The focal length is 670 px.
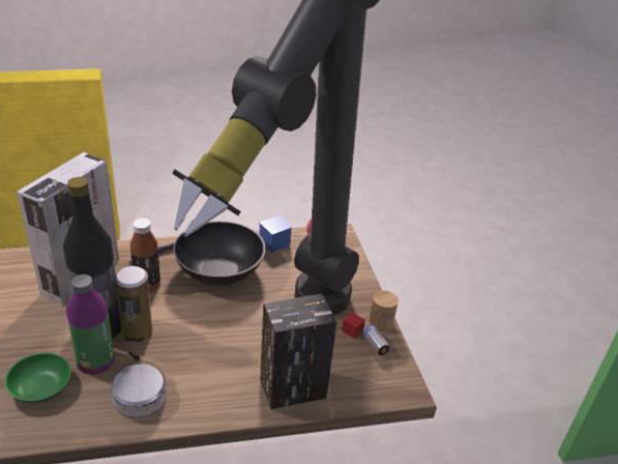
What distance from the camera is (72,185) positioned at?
38.33 inches

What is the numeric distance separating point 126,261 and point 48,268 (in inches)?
7.30

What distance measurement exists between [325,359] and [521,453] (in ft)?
3.979

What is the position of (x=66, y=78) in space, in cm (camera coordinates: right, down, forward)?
(-82.2, -52.2, 223.0)

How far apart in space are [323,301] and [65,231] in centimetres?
47.8

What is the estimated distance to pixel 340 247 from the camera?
3.817 feet

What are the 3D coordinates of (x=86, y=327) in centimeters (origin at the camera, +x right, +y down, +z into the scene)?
(-34.4, 14.8, 100.7)

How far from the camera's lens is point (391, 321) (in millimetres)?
1199

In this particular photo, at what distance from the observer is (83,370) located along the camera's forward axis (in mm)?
1066

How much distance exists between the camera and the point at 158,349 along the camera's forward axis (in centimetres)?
112.6

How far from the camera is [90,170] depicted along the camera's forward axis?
1.149 meters

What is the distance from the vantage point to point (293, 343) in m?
0.968

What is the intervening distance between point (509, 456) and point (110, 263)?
1.408m

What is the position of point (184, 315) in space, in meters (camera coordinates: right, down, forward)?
(-0.226, 0.152, 1.199)

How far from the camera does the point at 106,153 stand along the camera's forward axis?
2.412 metres

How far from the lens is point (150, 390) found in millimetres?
1008

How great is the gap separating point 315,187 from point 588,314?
1.767 m

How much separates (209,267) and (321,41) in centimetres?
56.5
